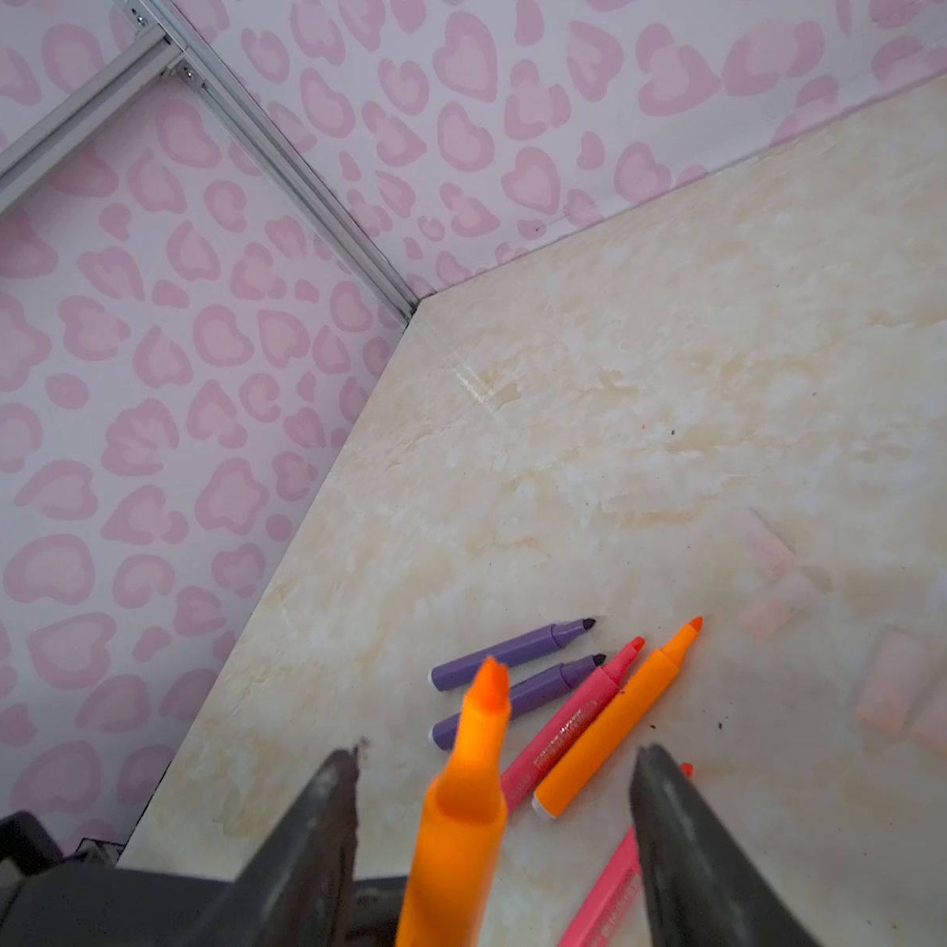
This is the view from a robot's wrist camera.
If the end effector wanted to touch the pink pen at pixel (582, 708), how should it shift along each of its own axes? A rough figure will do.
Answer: Shift 5 cm right, 14 cm down and 14 cm forward.
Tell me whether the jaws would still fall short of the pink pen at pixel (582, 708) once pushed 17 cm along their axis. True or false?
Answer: false
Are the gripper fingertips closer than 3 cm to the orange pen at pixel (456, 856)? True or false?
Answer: true
